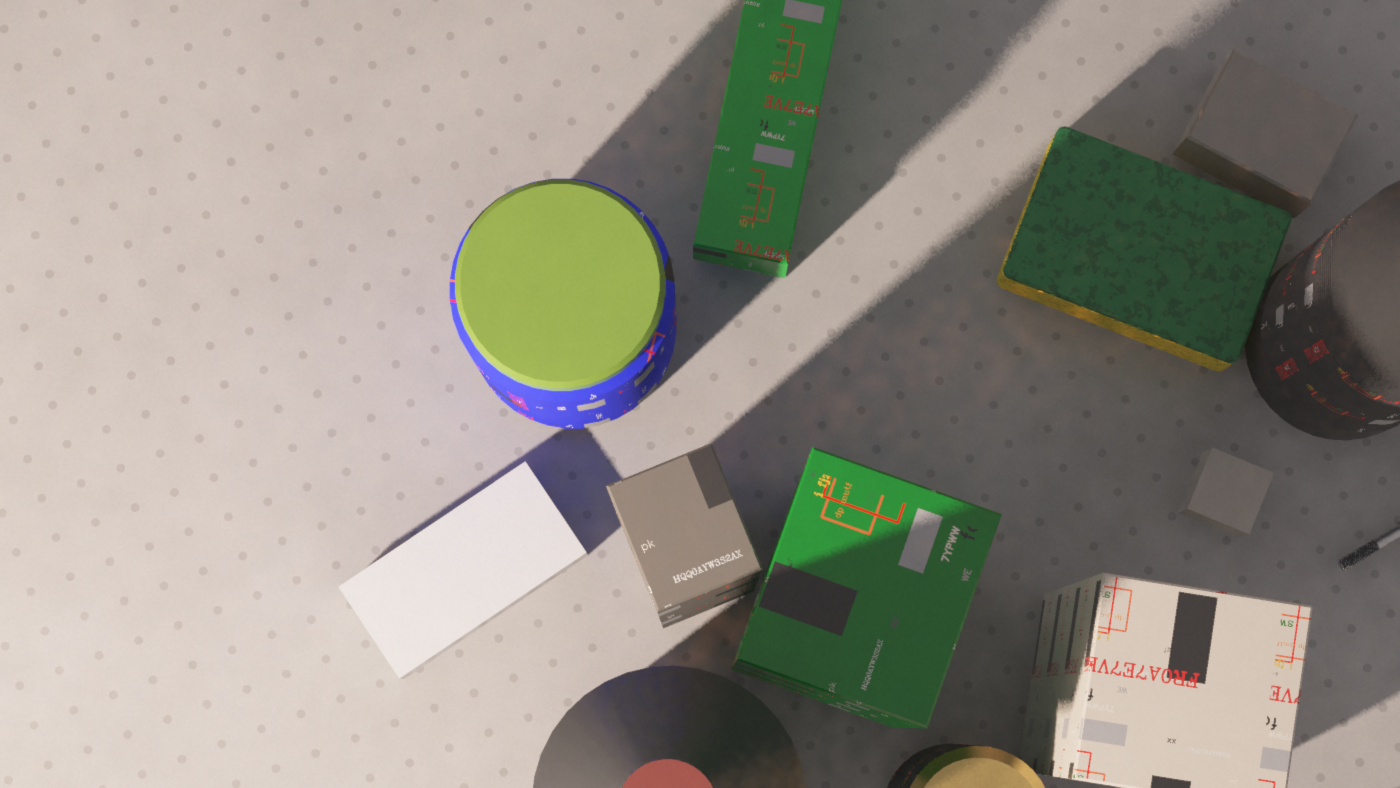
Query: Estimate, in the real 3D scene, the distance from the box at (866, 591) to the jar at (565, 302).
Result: 0.16 metres.
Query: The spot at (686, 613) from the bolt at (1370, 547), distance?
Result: 0.27 metres.
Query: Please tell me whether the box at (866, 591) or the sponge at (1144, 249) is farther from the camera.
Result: The sponge.
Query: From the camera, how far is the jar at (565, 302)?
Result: 1.20 metres.
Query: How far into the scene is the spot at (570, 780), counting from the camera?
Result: 1.07 metres.
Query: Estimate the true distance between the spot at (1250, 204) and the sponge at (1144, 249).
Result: 0.04 metres.
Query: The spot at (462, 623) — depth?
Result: 1.30 metres.
